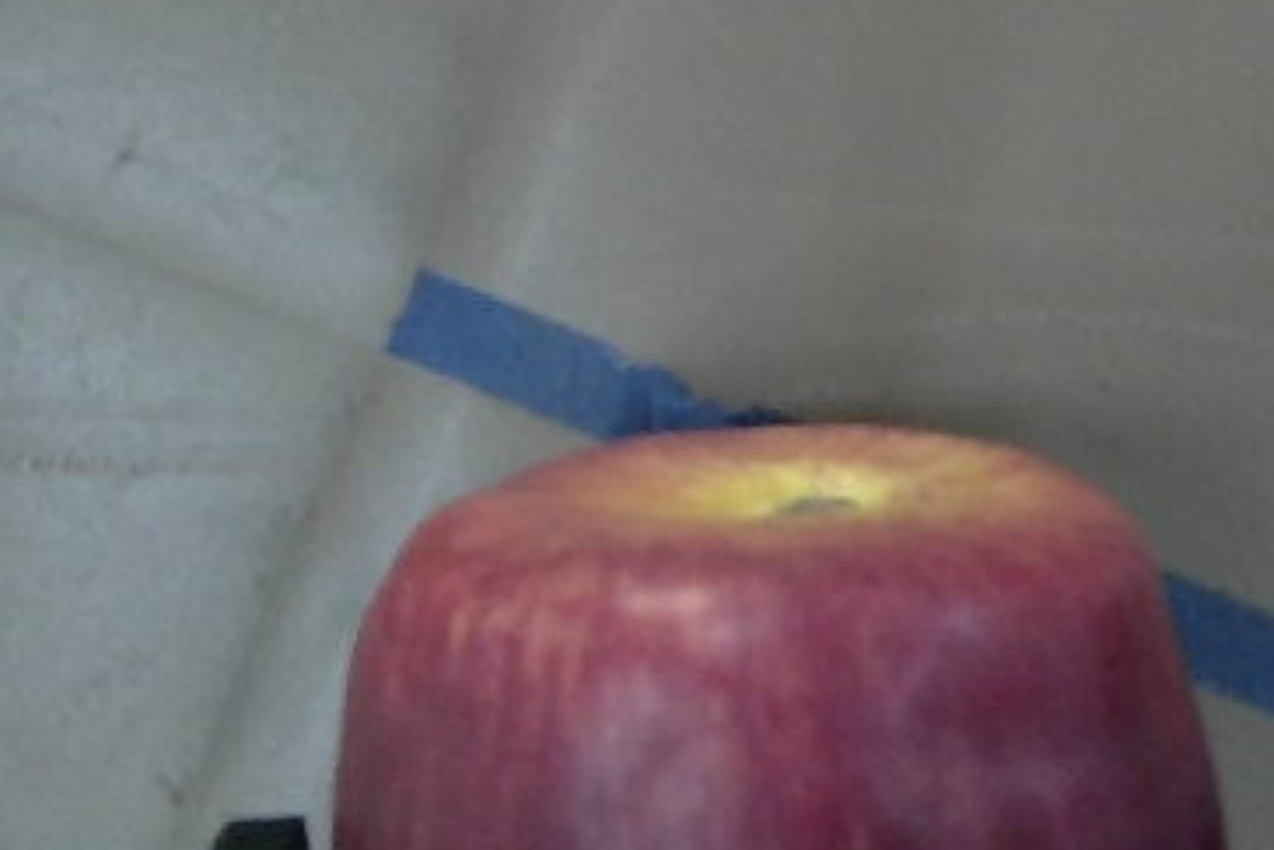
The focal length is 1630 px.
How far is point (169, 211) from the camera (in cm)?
17.6
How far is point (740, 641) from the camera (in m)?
0.123
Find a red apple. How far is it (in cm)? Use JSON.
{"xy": [782, 767], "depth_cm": 11.7}
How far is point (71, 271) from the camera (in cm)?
17.7
